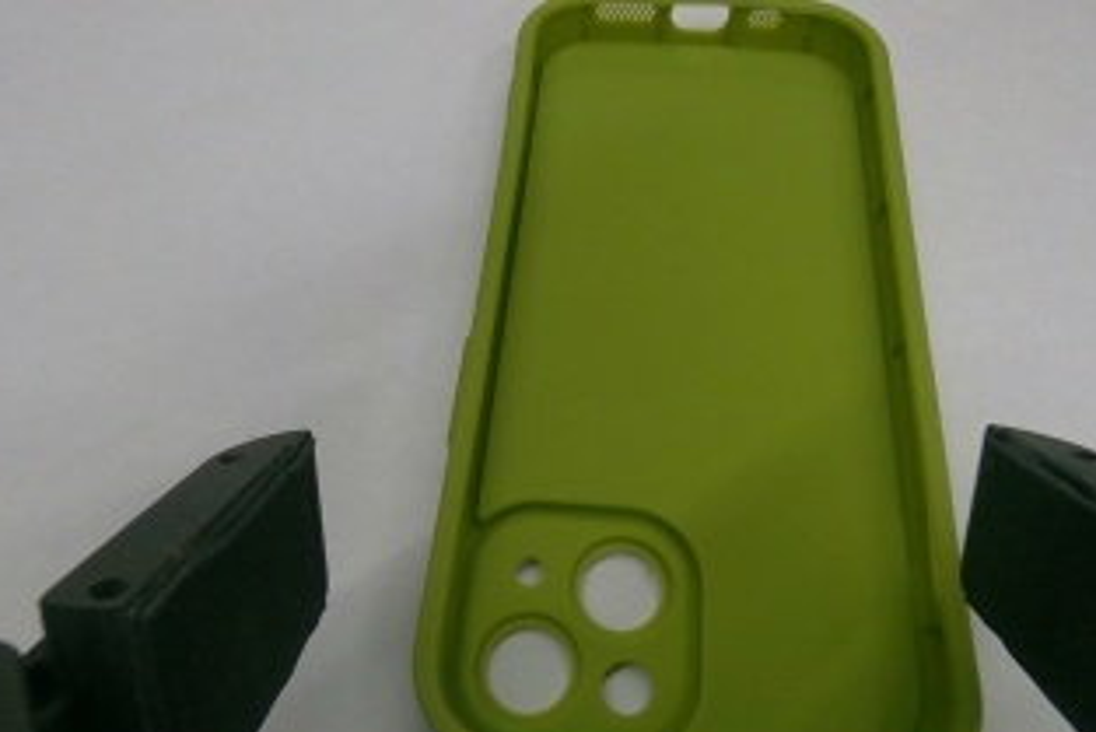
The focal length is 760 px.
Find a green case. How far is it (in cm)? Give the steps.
Location: (695, 425)
Edges: (456, 400), (936, 407)
Span in pixels = √((936 − 456)² + (407 − 400)²) = 480 px
Actual span ≈ 8.0 cm
Distance from the camera = focal length × actual span / span in pixels = 760 × 8.0 / 480 = 12.7 cm
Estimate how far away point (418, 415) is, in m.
0.134
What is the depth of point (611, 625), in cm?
11.9
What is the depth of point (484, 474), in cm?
12.9
